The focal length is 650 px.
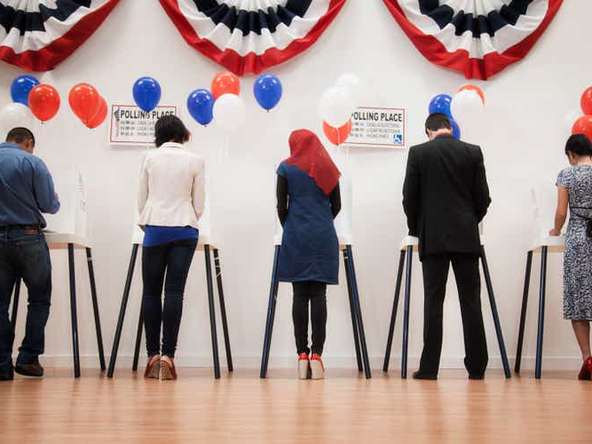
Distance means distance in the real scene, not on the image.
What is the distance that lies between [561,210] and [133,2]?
10.2ft

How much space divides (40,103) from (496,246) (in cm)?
303

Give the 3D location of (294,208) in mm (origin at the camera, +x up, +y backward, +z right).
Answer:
(70, -3307, -9)

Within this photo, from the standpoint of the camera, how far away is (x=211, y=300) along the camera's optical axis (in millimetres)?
3529

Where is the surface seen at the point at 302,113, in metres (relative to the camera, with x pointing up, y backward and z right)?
(0.74, -4.42, 0.04)

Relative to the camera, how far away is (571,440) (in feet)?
4.13

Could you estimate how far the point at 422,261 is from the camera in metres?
3.18

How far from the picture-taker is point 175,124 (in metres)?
3.23

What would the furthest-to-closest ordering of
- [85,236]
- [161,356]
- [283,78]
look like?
1. [283,78]
2. [85,236]
3. [161,356]

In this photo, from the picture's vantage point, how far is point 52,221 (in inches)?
143

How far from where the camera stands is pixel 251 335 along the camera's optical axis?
4221 millimetres

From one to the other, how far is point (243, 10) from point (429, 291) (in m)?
2.36

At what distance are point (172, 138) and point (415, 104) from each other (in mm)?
1900

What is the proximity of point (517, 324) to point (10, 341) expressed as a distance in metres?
3.06

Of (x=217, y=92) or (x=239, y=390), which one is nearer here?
(x=239, y=390)

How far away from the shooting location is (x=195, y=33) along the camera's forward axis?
14.3 ft

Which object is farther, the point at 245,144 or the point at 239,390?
the point at 245,144

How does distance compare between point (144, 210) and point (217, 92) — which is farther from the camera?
point (217, 92)

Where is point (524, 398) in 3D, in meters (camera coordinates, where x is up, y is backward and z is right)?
(-0.59, -2.14, 0.76)

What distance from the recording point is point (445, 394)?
223cm

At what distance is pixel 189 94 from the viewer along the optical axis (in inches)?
169

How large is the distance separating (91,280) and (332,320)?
153 centimetres

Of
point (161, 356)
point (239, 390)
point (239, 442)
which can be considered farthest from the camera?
point (161, 356)
